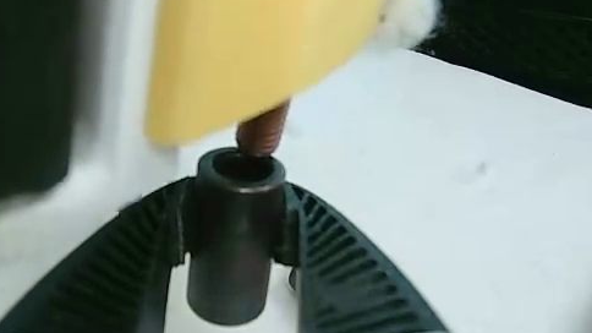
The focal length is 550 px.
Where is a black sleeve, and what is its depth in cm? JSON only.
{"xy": [235, 231], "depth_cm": 11.6}
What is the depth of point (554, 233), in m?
0.294
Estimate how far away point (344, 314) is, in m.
0.086
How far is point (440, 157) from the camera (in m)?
0.346
